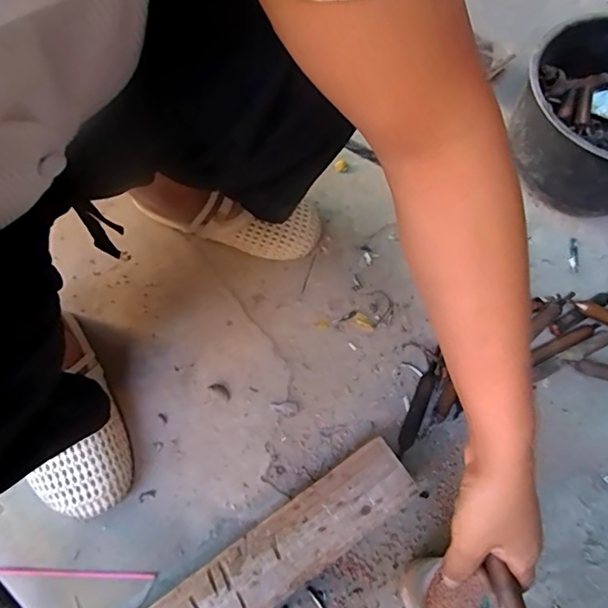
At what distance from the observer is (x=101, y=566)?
532 mm

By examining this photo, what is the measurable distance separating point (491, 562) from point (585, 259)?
441mm

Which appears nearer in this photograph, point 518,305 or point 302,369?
point 518,305

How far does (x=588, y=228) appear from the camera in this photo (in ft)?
2.160

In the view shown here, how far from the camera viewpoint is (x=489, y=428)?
1.066 ft

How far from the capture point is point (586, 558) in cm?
53.4

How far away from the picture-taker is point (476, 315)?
302 mm

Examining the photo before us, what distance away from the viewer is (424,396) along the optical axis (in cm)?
59.7

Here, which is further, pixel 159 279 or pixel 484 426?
pixel 159 279

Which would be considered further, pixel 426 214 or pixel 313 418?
pixel 313 418

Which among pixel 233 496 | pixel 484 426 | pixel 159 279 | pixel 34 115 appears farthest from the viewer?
pixel 159 279

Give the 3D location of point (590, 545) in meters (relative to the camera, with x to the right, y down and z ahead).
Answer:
(0.320, 0.270, 0.539)

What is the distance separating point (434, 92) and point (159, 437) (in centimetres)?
47.7

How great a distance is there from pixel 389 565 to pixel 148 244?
0.483 m

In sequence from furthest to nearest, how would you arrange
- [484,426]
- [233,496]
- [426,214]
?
[233,496] → [484,426] → [426,214]

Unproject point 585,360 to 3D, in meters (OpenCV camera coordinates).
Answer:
(0.344, 0.069, 0.595)

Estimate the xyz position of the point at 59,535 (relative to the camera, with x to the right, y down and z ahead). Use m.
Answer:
(-0.263, 0.250, 0.551)

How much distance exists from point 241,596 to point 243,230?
39.7 centimetres

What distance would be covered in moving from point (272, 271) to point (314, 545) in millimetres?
330

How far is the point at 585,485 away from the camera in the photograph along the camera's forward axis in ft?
1.863

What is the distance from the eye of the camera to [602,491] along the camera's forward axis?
1.850ft

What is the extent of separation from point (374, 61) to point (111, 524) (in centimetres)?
52.6

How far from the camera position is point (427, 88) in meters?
0.243
